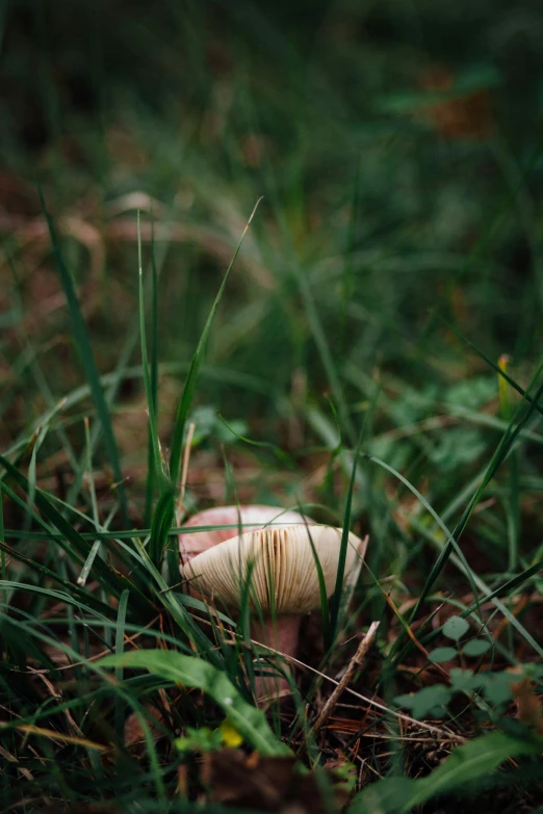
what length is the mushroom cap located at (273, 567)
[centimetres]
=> 7.0 centimetres.
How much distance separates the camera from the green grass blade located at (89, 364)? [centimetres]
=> 32.4 centimetres.
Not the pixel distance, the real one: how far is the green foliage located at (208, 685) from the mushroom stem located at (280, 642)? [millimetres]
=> 78 millimetres.
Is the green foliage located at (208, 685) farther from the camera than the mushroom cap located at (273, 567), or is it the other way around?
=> The mushroom cap.
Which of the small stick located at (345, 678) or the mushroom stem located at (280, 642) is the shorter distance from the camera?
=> The small stick.
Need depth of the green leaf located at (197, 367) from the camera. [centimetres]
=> 31.0 centimetres.
